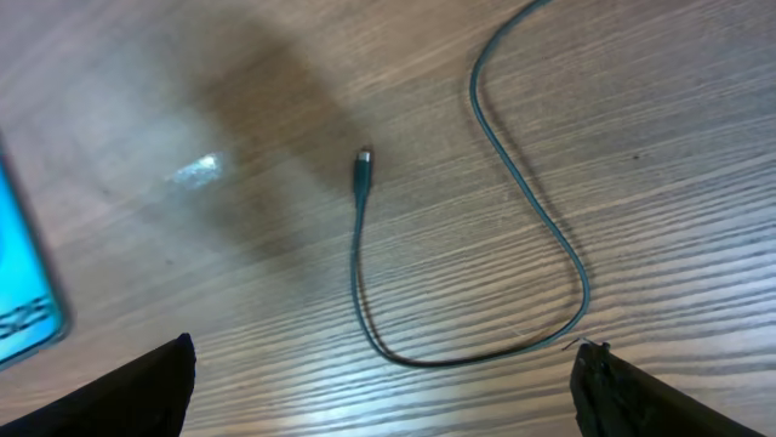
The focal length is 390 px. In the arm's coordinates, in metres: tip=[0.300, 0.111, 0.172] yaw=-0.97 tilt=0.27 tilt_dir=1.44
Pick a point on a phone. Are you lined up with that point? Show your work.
Phone: pixel (33, 315)
Spot straight below the gripper: (440, 204)
Offset right in the image ≈ -0.130 m
Offset up in the image ≈ -0.011 m
Image right, in the arm's axes = (cos(yaw), sin(yaw)) = (cos(-0.97), sin(-0.97)) = (0.565, -0.825)
Image up, in the arm's axes = (-sin(yaw), cos(yaw)) = (0.825, 0.565)
Move = offset right × image right + offset up × image up = -0.130 × (0.565, -0.825) + (-0.011) × (0.825, 0.565) = (-0.083, 0.101) m
Target = tip + move = (0.300, 0.111) + (-0.083, 0.101) = (0.217, 0.212) m
Length of the move = √((-0.083)² + 0.101²) = 0.131 m
Lined up (within 0.02 m)? 0.131 ≥ 0.02, so no
